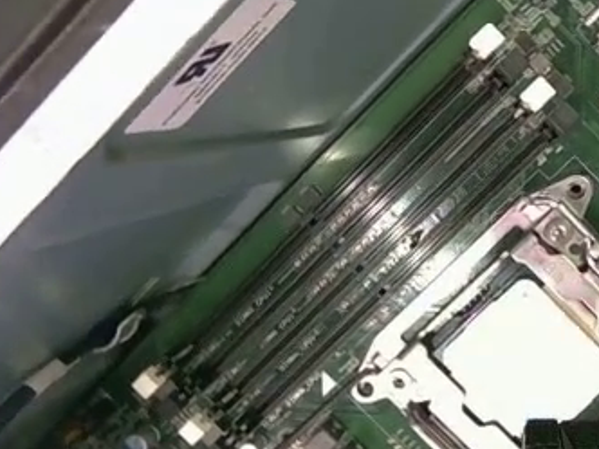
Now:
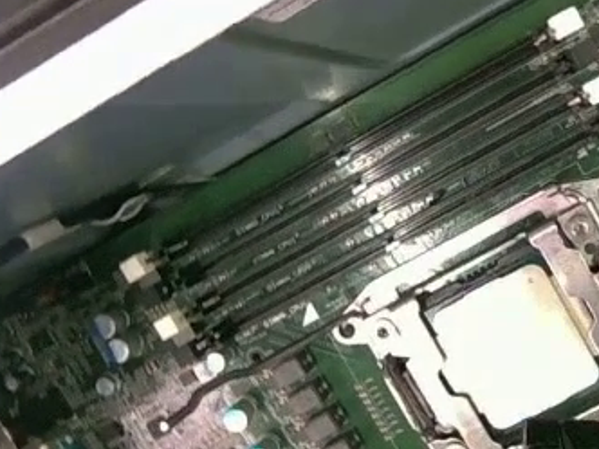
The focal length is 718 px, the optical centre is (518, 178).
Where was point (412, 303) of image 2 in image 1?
[418, 347]
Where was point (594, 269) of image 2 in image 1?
[583, 268]
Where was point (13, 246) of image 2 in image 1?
[19, 395]
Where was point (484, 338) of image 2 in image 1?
[496, 362]
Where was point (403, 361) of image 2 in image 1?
[425, 405]
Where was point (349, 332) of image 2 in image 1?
[367, 390]
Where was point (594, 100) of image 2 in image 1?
[535, 107]
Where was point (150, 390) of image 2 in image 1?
out of view
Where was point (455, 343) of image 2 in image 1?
[470, 375]
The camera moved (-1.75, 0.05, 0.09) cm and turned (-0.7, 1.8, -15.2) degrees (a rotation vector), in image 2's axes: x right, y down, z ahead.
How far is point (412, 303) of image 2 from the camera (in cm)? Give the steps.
In image 1: (418, 347)
Lens distortion: small
Corrected for the turn = (418, 347) rotated by (0.7, -1.8, 15.2) degrees = (356, 304)
Shift in x = 356 - 412 = -56 px
Pixels from centre = 356 - 518 = -162 px
Depth = (focal length * move right - pixels from centre * move ahead) / shift = (718 * (-1.75) - (-162) * 0.09) / (-56) = (-1256.5 - (-14.58)) / (-56) = -1241.92 / (-56) = 22.2 cm
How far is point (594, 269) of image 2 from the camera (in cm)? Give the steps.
In image 1: (583, 268)
Lens distortion: small
Corrected for the turn = (583, 268) rotated by (0.7, -1.8, 15.2) degrees = (536, 270)
Shift in x = 536 - 594 = -58 px
Pixels from centre = 536 - 518 = 18 px
Depth = (focal length * move right - pixels from centre * move ahead) / shift = (718 * (-1.75) - 18 * 0.09) / (-58) = (-1256.5 - 1.62) / (-58) = -1258.12 / (-58) = 21.7 cm
